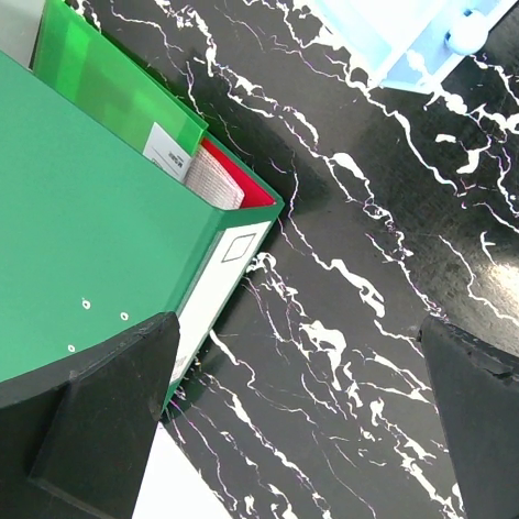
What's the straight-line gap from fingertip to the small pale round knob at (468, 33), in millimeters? My estimate: 155 mm.
